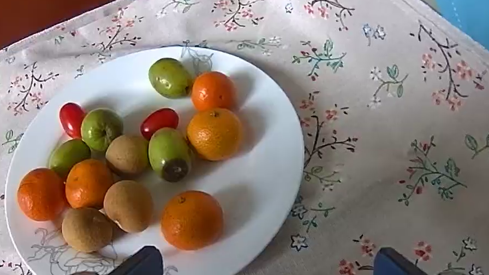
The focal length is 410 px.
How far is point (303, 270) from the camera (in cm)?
21.8
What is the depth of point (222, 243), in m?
0.218
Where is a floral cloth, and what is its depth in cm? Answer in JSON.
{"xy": [435, 156], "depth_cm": 24.0}
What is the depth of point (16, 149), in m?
0.260
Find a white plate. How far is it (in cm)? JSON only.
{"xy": [256, 186], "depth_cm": 24.2}
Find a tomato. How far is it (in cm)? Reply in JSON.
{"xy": [165, 117], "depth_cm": 26.3}
